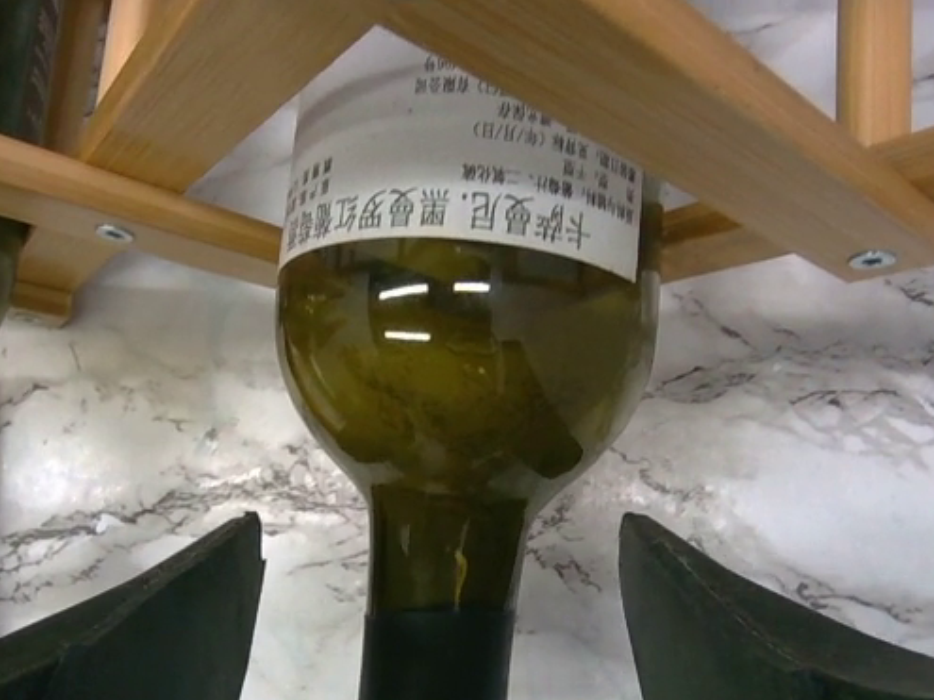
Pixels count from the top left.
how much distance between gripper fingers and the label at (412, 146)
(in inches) 2.9 in
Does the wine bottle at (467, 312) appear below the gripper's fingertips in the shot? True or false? False
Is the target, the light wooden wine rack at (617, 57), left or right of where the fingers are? Right
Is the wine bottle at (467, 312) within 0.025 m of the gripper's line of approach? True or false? False
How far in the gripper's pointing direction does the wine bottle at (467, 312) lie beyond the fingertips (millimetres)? 9 mm
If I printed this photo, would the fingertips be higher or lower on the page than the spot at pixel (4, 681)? Higher
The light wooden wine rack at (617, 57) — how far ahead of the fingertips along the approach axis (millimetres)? 7 mm
